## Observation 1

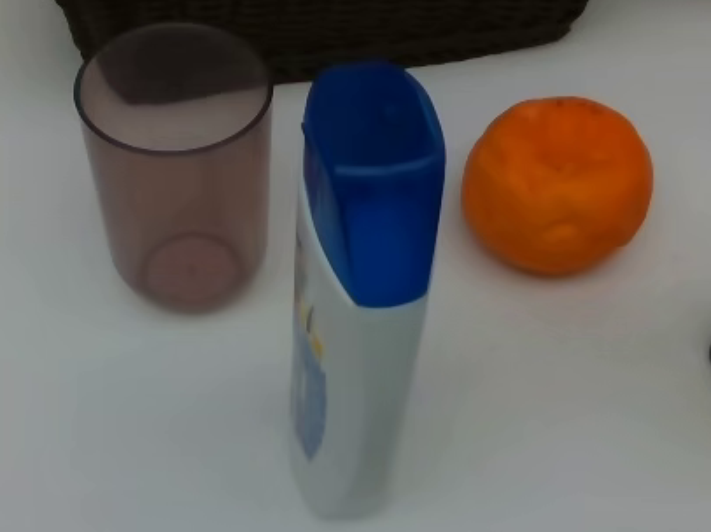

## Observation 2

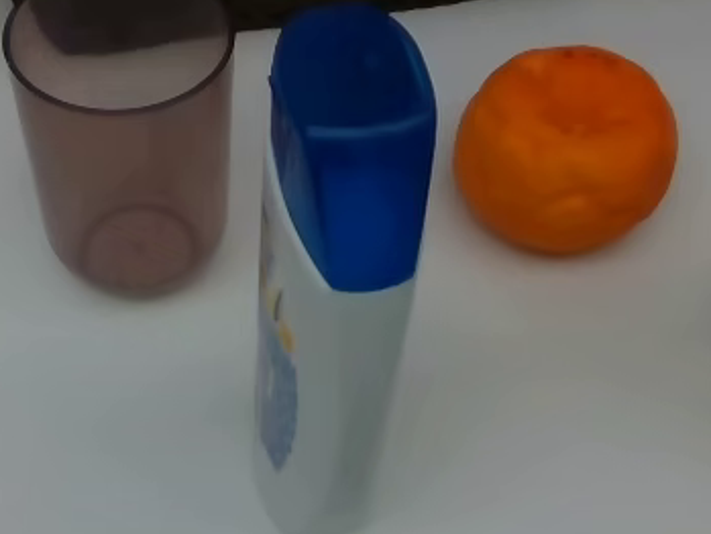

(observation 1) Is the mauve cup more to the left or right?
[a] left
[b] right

a

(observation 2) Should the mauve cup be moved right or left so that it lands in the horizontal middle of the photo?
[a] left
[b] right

b

